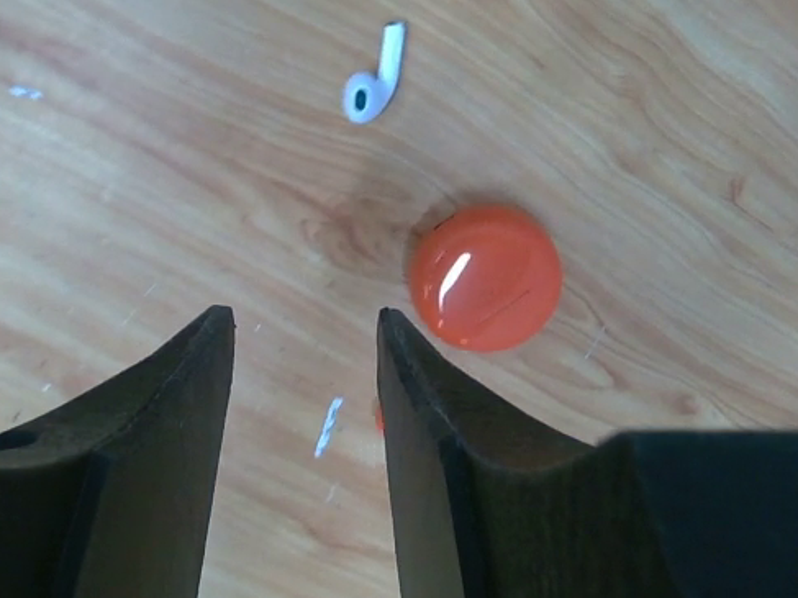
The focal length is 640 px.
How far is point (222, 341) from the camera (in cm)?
13.1
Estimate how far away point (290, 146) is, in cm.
20.9
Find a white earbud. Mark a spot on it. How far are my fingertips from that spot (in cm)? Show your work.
Where the fingertips would meet: at (303, 325), depth ≈ 14.9 cm
White earbud: at (366, 94), depth ≈ 19.5 cm
Forward = object depth - fingertip depth = 19.5 - 14.9 = 4.6 cm
Right of the fingertips ≈ 1.7 cm
Down from the fingertips ≈ -6.4 cm
Total distance = sqrt(forward^2 + right^2 + down^2) = sqrt(4.6^2 + 1.7^2 + (-6.4)^2) = 8.1 cm
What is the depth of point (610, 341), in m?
0.231
